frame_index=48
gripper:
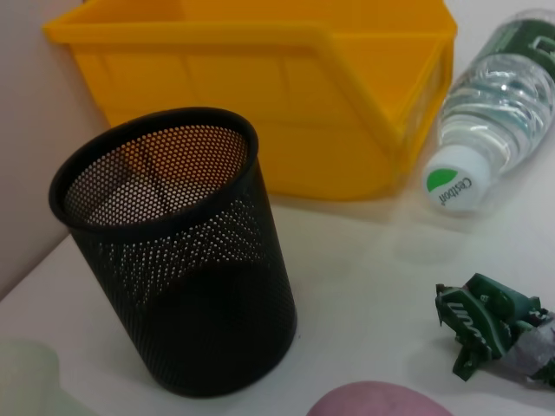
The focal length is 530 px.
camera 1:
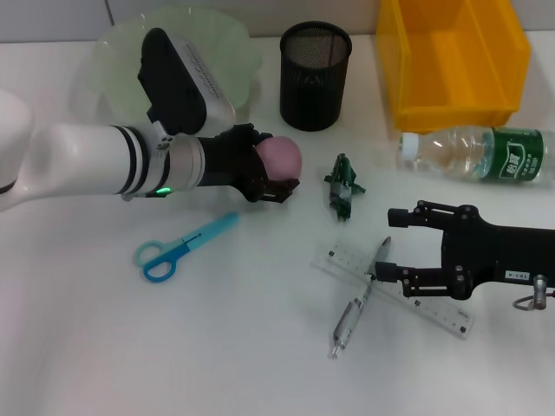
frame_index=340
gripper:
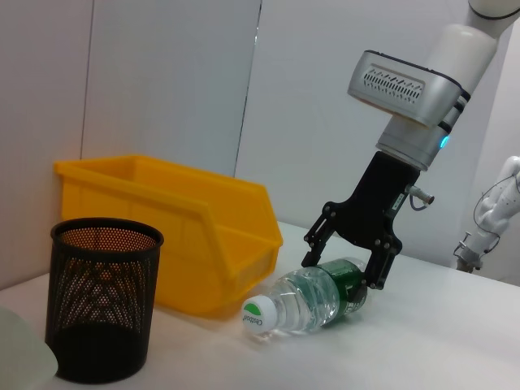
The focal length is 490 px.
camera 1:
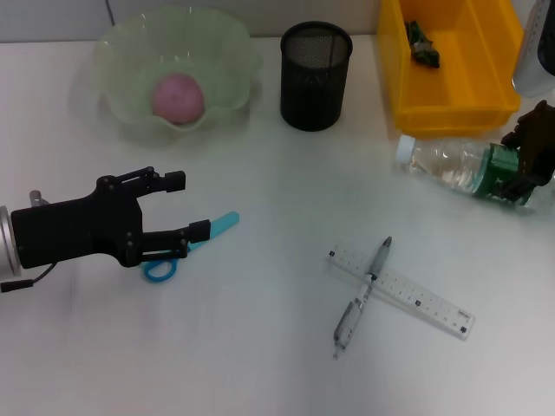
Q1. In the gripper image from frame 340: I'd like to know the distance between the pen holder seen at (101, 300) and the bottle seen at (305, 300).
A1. 19.1cm or so.

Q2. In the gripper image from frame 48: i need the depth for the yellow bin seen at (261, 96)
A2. Roughly 29.0cm.

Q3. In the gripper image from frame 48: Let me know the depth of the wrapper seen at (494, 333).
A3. Estimated at 21.1cm.

